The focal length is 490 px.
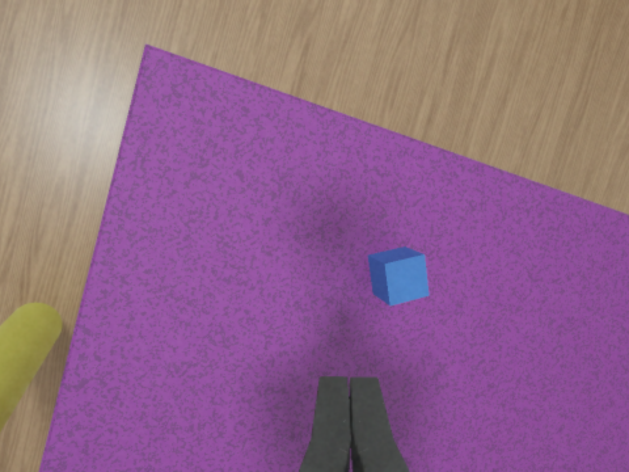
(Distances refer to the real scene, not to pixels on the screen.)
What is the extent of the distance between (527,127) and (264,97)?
3.479 feet

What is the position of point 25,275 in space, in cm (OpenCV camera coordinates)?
(-54.1, 7.5, 92.9)

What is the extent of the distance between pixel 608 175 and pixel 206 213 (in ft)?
4.28

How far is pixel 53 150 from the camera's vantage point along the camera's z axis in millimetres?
908

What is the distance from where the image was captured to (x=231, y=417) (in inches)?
12.81

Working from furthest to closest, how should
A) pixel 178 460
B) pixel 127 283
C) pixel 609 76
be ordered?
pixel 609 76 → pixel 178 460 → pixel 127 283

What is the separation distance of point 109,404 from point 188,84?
0.20 m

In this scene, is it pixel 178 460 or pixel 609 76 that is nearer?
pixel 178 460

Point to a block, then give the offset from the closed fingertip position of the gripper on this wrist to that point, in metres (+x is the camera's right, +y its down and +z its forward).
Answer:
(399, 275), offset (0.043, -0.024, 0.155)

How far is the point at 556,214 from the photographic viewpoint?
0.37 metres

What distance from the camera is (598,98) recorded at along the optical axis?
1229 mm

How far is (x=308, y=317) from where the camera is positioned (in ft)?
1.08

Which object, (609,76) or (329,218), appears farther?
(609,76)

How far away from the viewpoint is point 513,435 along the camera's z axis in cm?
39.7

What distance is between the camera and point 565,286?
15.25 inches

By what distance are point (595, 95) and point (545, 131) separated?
0.17 metres

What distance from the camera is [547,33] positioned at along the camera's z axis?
3.797 feet

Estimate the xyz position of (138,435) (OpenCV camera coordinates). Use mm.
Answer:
(-111, 126, 310)
